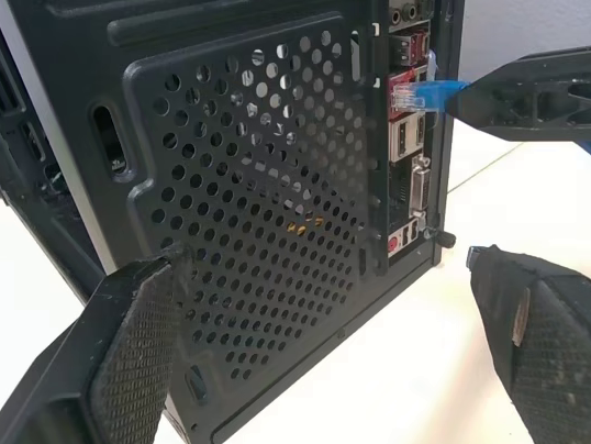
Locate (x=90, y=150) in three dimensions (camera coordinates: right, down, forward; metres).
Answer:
(-0.055, -0.020, 0.117)

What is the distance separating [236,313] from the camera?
0.174 meters

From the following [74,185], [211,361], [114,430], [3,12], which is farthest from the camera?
[211,361]

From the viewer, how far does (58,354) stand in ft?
0.201

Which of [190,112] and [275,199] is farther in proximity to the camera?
[275,199]

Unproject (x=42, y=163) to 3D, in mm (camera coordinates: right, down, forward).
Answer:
(-247, -58, 420)

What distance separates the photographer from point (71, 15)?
104 mm

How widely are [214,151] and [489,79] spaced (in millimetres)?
103

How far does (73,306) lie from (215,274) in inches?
7.21

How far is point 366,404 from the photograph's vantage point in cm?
20.6

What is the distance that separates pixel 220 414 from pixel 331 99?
14.2cm

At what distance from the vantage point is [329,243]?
0.671 ft

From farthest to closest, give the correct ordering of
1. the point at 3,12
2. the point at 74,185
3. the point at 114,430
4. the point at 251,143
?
the point at 251,143 > the point at 74,185 > the point at 3,12 > the point at 114,430

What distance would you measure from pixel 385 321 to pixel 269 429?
0.090 m

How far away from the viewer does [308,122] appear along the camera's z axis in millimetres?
166

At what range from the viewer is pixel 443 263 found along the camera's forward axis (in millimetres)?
292

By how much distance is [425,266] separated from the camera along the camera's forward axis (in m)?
0.280

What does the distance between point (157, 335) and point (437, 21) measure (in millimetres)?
190

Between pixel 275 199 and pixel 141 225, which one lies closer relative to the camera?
pixel 141 225

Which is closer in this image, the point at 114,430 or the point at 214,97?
the point at 114,430

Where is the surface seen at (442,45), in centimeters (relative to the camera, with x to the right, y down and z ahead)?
(7.1, -8.6, 20.9)

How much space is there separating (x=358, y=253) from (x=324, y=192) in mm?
48

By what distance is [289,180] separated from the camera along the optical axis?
0.170 metres
